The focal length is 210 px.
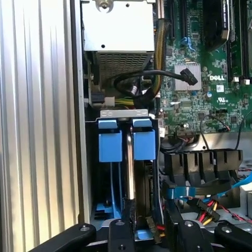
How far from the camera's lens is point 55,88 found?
34.4 centimetres

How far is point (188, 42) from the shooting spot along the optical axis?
325 mm

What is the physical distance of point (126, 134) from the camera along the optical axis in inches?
7.92

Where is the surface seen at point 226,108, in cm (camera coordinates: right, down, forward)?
(17.1, -2.9, 34.6)

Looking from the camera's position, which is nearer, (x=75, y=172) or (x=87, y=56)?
(x=87, y=56)

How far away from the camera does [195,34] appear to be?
1.122 ft

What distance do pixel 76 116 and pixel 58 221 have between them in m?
0.247

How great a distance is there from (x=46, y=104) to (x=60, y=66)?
0.067 m

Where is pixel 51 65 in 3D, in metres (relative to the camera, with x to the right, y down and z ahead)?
(-0.123, -0.100, 0.344)

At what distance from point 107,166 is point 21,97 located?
207 mm

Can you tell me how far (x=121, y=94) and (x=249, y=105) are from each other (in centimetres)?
22.4

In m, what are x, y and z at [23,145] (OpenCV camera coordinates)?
(-0.166, 0.031, 0.338)

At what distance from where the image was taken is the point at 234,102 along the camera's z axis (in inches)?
13.69

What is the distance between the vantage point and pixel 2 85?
1.104ft

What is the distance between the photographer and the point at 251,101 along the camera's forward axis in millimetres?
351

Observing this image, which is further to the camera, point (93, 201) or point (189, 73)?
point (189, 73)

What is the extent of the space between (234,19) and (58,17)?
28.9 centimetres

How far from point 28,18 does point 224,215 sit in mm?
416

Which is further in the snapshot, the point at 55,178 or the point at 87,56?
the point at 55,178

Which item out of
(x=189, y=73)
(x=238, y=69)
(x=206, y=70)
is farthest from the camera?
(x=206, y=70)

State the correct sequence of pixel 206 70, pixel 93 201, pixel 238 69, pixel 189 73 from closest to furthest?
pixel 93 201, pixel 189 73, pixel 238 69, pixel 206 70

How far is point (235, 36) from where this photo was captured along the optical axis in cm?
32.4

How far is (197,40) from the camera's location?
343 millimetres
